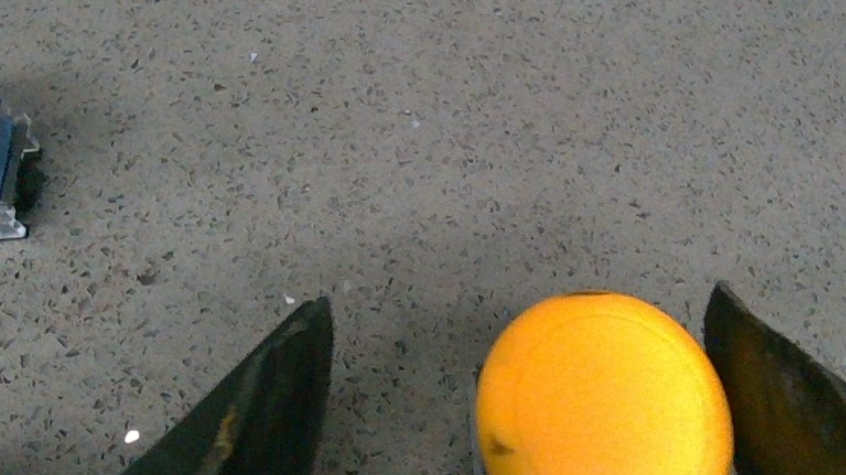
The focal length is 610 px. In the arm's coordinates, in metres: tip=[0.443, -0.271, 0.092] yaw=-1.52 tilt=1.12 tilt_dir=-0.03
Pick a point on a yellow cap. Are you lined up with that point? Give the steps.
Yellow cap: pixel (606, 427)
Going straight down, the gripper lands at: (440, 407)
Offset right in the picture ≈ 0.009 m
Offset up in the picture ≈ -0.021 m
Picture right, in the arm's axes = (cos(yaw), sin(yaw)) = (cos(-1.52), sin(-1.52)) = (0.051, -0.999)
Picture up, in the arm's axes = (-sin(yaw), cos(yaw)) = (0.999, 0.051)
Move = offset right × picture right + offset up × picture up = 0.009 × (0.051, -0.999) + (-0.021) × (0.999, 0.051) = (-0.021, -0.010) m
New position = tip + move = (0.443, -0.271) + (-0.021, -0.010) = (0.422, -0.281) m
Distance to move = √((-0.021)² + (-0.010)²) = 0.023 m
Lined up (within 0.02 m)? 0.023 ≥ 0.02, so no
